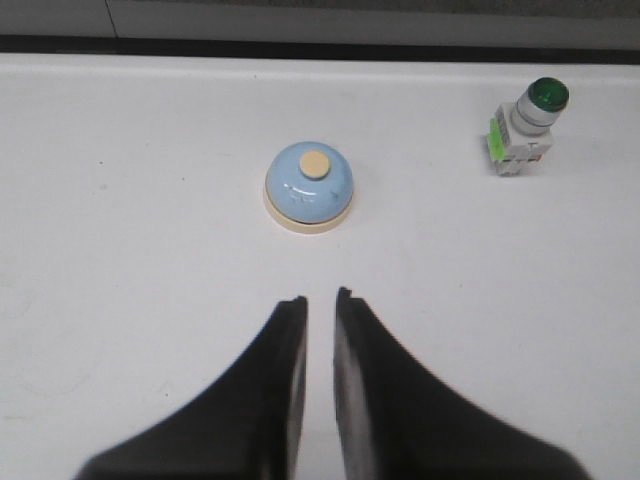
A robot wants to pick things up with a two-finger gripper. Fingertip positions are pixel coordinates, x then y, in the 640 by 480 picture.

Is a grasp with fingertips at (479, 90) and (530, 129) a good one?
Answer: No

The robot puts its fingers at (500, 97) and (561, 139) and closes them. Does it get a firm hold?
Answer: Yes

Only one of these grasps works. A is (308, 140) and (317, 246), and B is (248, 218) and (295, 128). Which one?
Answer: A

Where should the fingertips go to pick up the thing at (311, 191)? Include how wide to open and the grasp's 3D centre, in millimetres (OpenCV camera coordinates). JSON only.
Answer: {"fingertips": [[250, 180], [365, 202]], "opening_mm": 81, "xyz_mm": [-9, -18, 340]}

